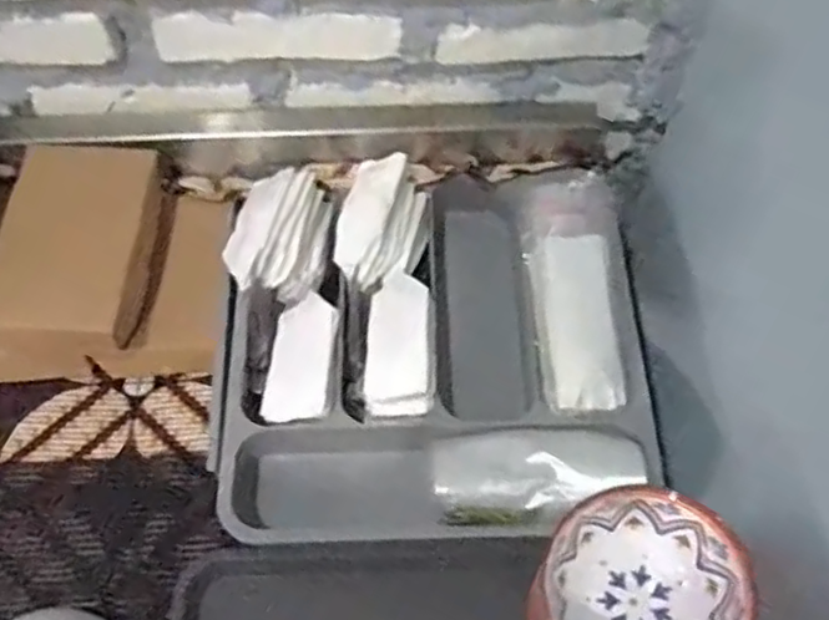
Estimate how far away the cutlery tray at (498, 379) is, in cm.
68.1
